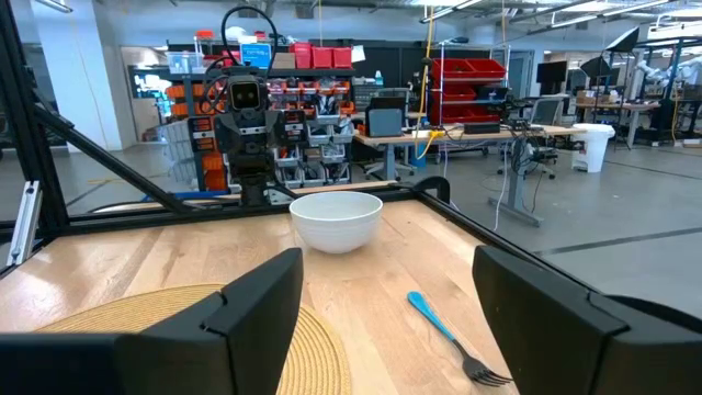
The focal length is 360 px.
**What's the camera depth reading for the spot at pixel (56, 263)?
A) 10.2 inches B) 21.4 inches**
B) 21.4 inches

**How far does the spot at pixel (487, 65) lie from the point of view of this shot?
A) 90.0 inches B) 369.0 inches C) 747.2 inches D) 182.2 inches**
D) 182.2 inches

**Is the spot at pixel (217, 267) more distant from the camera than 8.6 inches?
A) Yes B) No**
A) Yes

